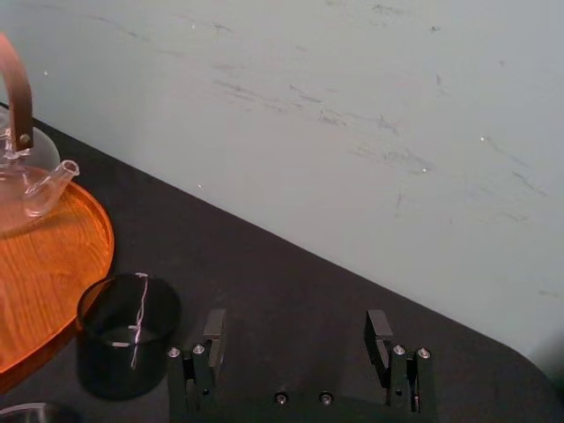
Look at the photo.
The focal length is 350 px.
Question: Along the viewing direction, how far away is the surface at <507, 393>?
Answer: 13.8 inches

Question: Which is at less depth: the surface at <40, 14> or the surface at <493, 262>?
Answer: the surface at <493, 262>

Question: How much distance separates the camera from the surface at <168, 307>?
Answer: 10.4 inches

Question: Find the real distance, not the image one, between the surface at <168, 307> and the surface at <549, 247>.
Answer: 15.1 inches

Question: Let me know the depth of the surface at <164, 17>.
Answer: 16.2 inches

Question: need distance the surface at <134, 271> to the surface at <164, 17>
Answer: 11.9 inches

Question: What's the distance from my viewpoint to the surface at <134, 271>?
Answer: 13.4 inches

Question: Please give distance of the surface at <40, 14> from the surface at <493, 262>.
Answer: 26.3 inches

